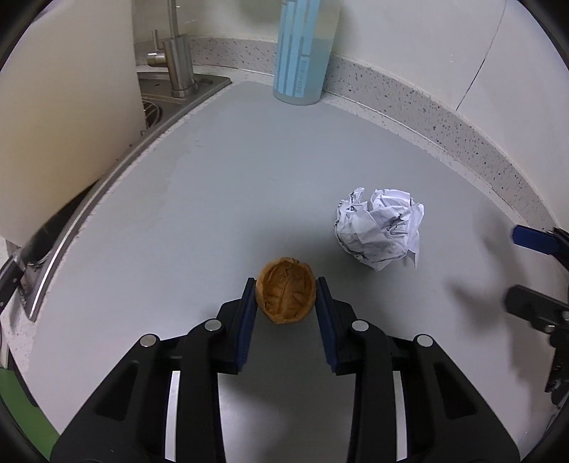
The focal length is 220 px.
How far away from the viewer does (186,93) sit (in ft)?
0.799

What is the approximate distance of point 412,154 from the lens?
223 millimetres

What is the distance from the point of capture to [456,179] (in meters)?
0.217

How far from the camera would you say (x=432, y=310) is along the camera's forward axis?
13.9cm

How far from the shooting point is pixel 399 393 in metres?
0.103

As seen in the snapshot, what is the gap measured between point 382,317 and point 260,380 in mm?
94

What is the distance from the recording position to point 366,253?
12.8 cm

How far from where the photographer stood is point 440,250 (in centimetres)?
16.5

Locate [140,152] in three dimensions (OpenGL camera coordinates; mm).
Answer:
(-153, 83, -185)

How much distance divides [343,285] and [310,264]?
0.089 feet

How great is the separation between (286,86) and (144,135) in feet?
0.572

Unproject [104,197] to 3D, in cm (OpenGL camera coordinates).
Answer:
(-17.5, 3.3, -15.8)

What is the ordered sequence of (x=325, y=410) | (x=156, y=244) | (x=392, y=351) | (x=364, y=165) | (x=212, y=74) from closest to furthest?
(x=392, y=351), (x=325, y=410), (x=156, y=244), (x=364, y=165), (x=212, y=74)

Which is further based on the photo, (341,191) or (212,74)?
(212,74)

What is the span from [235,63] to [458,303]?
0.439m

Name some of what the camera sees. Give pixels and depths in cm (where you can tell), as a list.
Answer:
- crumpled white paper ball [378, 227]: 11.8 cm
- blue liquid bottle [302, 53]: 17.5 cm
- white cutting board [64, 116]
- speckled backsplash [444, 120]: 20.7 cm
- tap [176, 61]: 19.6 cm
- grey counter [219, 199]: 16.7 cm

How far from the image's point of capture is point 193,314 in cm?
12.6

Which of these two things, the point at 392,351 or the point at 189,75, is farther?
the point at 189,75
